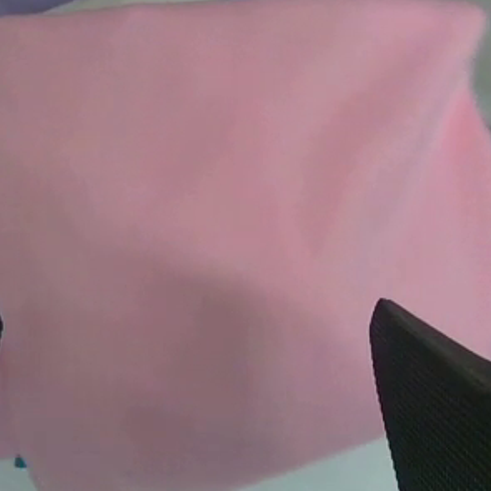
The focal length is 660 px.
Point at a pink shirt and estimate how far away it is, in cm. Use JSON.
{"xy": [223, 265], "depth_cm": 23.3}
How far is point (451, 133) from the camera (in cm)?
26.3
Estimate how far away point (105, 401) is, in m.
0.238
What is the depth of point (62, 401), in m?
0.237
